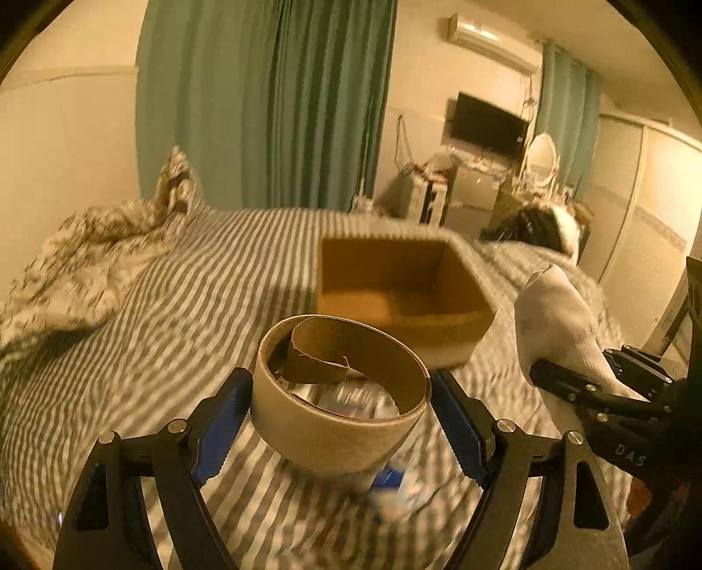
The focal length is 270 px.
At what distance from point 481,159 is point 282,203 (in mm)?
1850

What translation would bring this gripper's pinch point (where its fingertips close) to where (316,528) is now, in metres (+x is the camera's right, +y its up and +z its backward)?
(-0.020, -0.164, -0.042)

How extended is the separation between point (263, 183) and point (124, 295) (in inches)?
77.93

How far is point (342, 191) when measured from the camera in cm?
226.2

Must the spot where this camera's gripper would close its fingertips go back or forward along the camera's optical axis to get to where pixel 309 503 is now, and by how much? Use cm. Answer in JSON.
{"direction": "forward", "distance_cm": 6.9}

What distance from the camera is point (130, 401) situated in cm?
18.4

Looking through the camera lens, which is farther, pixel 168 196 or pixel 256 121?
pixel 256 121

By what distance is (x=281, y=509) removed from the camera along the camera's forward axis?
17.9cm

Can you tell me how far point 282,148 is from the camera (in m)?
2.01

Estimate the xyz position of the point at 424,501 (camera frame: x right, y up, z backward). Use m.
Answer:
(0.086, -0.206, -0.209)

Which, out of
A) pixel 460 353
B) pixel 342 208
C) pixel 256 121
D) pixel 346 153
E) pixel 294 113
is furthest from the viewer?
pixel 342 208

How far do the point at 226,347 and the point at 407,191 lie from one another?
6.183 feet

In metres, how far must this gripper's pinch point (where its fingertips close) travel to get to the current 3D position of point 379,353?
0.03

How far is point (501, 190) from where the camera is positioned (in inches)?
76.15

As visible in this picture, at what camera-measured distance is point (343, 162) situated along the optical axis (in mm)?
2123

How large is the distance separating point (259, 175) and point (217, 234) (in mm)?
1599

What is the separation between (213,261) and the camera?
1.571 feet

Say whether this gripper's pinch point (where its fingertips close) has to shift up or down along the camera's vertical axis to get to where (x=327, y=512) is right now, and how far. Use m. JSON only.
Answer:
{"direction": "down", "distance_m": 0.164}

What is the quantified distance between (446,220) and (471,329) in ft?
6.04

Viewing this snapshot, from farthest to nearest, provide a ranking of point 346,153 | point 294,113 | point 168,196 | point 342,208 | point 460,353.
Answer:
point 342,208 > point 346,153 > point 294,113 > point 168,196 > point 460,353

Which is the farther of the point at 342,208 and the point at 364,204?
the point at 342,208

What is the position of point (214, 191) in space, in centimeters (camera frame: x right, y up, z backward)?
(-65.7, 56.5, -122.0)

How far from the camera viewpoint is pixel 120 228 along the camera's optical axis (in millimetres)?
457

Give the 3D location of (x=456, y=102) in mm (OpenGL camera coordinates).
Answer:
(975, 1658, -1656)

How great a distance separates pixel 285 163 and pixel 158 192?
72.35 inches

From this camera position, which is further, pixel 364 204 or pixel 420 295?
pixel 364 204

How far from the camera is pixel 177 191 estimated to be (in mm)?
492
